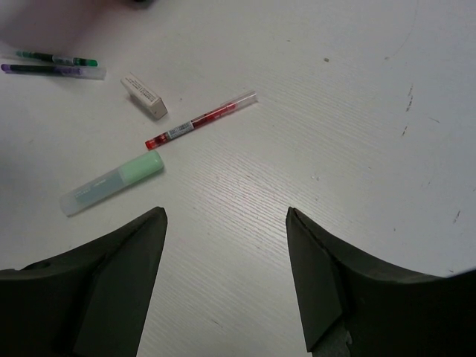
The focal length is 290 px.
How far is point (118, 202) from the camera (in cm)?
31.8
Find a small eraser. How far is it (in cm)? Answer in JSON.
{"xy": [147, 98], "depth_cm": 32.3}
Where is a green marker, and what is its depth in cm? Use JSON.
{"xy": [147, 163], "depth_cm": 31.2}
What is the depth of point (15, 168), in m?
0.339
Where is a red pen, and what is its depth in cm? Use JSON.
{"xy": [248, 98], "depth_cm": 34.3}
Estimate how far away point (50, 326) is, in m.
0.061
